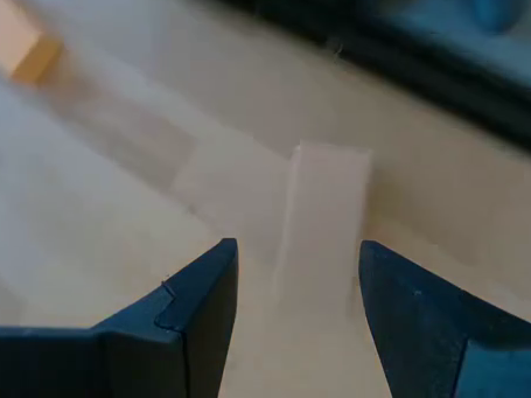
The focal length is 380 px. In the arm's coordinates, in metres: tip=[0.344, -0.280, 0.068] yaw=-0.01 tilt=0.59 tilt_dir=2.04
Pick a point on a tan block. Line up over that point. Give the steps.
Tan block: pixel (321, 230)
Spot straight below the gripper: (327, 258)
Offset right in the picture ≈ -0.002 m
Offset up in the picture ≈ 0.011 m
Picture right, in the arm's axes = (cos(yaw), sin(yaw)) = (cos(-0.01), sin(-0.01)) = (1.000, -0.010)
Picture up, in the arm's axes = (-sin(yaw), cos(yaw)) = (0.010, 1.000)
Move = offset right * picture right + offset up * picture up = -0.002 * (1.000, -0.010) + 0.011 * (0.010, 1.000) = (-0.002, 0.011) m
Target = tip + move = (0.344, -0.280) + (-0.002, 0.011) = (0.342, -0.269) m
Distance to move = sqrt((-0.002)^2 + 0.011^2) = 0.011 m
Lined up already (within 0.02 m)? 0.011 < 0.02, so yes
